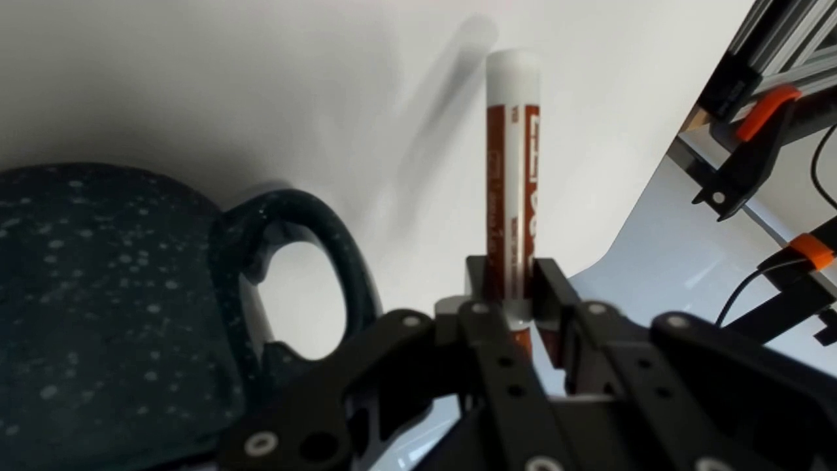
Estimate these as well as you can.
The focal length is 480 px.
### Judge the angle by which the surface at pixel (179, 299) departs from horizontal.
roughly 89°

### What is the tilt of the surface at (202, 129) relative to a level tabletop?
roughly 0°

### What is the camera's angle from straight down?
roughly 60°

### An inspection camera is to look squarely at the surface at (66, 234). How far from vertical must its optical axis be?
roughly 89°

